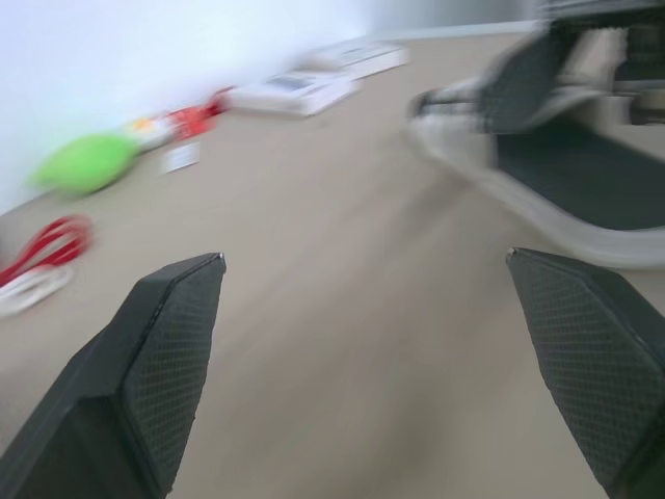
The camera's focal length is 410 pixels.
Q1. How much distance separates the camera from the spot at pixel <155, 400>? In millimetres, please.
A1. Its depth is about 64 millimetres.

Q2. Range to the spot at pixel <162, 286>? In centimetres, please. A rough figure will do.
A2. The depth is 7 centimetres.

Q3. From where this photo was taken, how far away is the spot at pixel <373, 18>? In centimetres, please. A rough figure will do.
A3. Looks like 84 centimetres.

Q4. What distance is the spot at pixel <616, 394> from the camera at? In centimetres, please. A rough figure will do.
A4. 6 centimetres from the camera.

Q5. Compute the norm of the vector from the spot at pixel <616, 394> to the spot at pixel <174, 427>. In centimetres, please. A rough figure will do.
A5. About 7 centimetres apart.

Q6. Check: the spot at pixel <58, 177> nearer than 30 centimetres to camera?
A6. no

